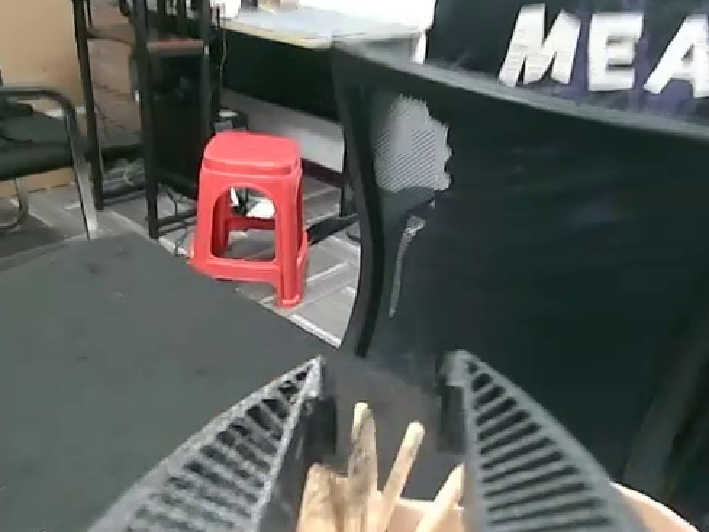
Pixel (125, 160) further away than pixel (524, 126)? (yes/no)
yes
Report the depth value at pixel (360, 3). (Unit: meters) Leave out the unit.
1.91
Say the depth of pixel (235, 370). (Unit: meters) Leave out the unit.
0.51
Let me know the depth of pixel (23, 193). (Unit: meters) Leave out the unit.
1.81
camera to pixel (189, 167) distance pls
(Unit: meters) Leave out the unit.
1.89
